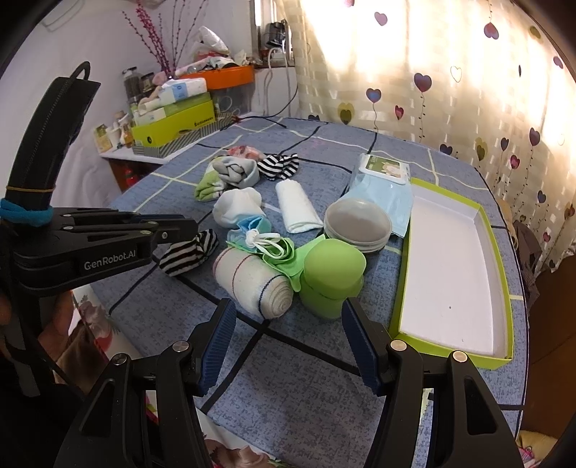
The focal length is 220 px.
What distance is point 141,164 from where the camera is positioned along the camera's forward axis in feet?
2.855

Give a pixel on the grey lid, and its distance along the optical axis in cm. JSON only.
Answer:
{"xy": [356, 223], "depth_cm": 21.1}

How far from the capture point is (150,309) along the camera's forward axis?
0.205 metres

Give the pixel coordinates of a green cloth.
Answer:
[284,257]

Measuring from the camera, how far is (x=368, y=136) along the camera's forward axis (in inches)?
21.37

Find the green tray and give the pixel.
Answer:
(503, 289)

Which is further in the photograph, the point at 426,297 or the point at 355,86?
the point at 355,86

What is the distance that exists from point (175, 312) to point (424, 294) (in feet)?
0.898

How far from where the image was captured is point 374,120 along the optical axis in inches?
22.28

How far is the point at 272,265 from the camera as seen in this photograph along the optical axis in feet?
0.630

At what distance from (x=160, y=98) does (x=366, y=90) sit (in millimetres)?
637

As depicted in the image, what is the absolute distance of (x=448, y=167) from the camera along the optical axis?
0.441 m

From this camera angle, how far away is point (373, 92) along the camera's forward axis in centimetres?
50.2

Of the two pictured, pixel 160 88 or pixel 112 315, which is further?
pixel 160 88

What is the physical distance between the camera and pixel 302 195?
0.309 metres

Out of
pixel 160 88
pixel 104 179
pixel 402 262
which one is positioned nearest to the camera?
pixel 402 262

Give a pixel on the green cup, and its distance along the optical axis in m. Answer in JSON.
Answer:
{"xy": [331, 274], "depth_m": 0.170}

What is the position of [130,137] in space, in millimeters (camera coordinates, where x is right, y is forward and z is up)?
(-639, 657, 438)

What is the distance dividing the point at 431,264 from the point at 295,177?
268mm

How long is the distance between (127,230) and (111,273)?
0.103ft

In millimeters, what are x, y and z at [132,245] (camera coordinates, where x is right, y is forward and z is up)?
(-81, 96, -1)
